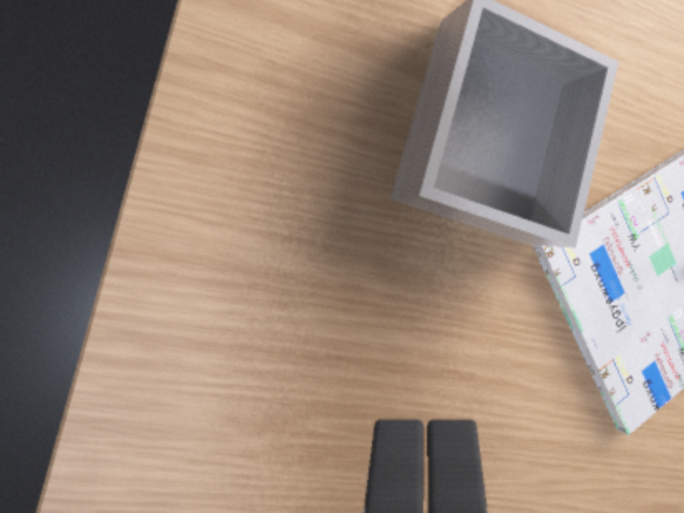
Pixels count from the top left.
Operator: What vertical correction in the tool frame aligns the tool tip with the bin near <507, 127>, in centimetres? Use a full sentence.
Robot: According to the wrist camera, the bin sits relative to the claw's center line at 1.9 centimeters up.
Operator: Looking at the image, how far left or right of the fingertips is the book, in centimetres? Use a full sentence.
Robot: The off-center distance of the book from the gripper centerline is 16.7 centimeters to the right.
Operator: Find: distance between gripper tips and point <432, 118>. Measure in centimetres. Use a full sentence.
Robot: The gap between the jaw tips and point <432, 118> is about 23.7 centimeters.
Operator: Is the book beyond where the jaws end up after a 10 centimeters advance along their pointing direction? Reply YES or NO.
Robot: YES
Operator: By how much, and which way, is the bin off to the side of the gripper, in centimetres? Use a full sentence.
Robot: The horizontal offset in the image from the tool tip to the bin is 5.8 centimeters to the right.
